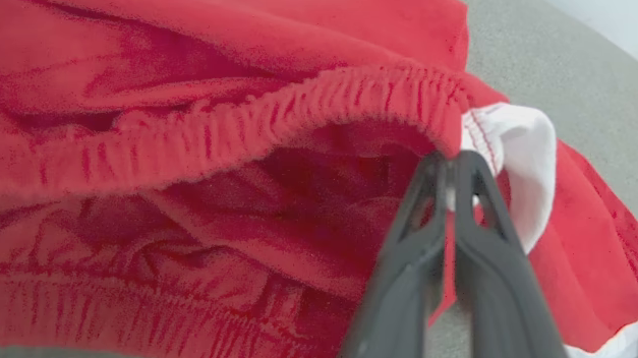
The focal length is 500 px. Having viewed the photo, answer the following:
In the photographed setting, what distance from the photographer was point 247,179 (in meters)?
0.172

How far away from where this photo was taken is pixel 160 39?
0.165 metres

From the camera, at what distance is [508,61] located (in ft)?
0.966

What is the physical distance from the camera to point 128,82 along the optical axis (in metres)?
0.162

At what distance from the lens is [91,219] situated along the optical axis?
16.4 centimetres

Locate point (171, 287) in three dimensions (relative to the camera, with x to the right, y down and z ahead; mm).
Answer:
(-43, 32, 171)

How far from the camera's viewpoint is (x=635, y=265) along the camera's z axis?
0.256 m

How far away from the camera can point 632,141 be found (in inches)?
14.85

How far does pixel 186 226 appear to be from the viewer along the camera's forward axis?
0.553 ft

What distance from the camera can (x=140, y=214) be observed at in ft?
0.561
